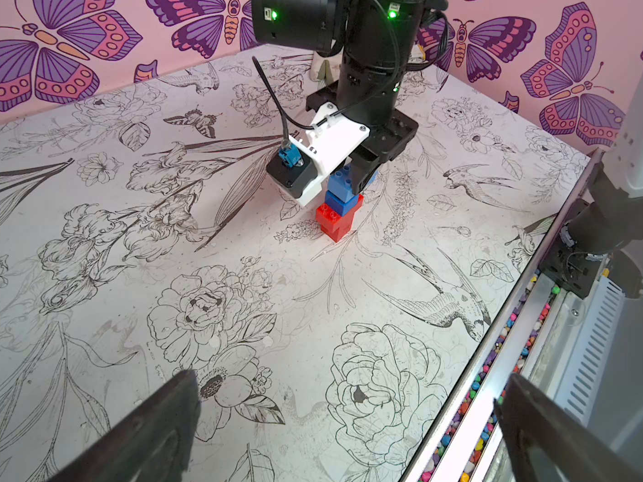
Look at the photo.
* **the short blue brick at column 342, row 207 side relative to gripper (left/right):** left
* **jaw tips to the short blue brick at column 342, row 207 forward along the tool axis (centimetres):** 28
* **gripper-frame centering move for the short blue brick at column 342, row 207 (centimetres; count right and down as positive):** (-1, 8)
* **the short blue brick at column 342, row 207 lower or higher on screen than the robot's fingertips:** higher
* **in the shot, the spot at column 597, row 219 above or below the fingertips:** above
